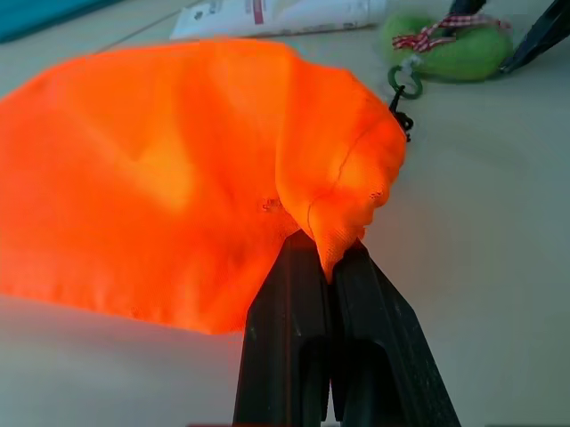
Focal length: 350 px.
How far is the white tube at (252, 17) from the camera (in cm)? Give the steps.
Actual size: about 16.2 cm
Opposite edges: (177, 20), (384, 12)
Size in pixels = sqrt((384 - 177)^2 + (20 - 12)^2) = 207 px
Depth = focal length * actual size / size in pixels = 350 * 16.2 / 207 = 27.4 cm
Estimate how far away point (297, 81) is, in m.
0.104
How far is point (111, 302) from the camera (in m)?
0.112
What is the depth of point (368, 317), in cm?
6.3
